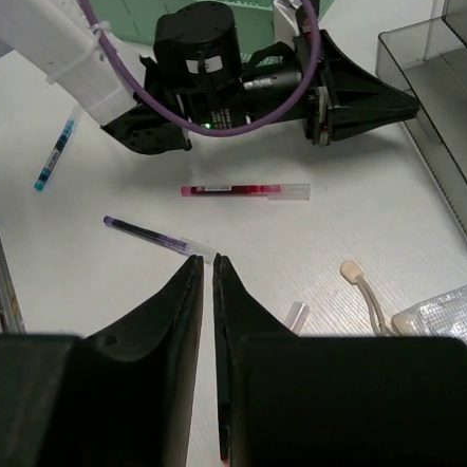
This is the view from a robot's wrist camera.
**Question:** If the purple pen at (182, 245) had been mistakenly moved to exactly where the pink pen at (283, 191) is, which way would it need to go back in the image, left or right?
**Answer:** Left

**Question:** To keep a tool well away from the purple pen at (182, 245), on which side of the pink pen at (283, 191) should it wait, right or left in the image?
**Answer:** Right

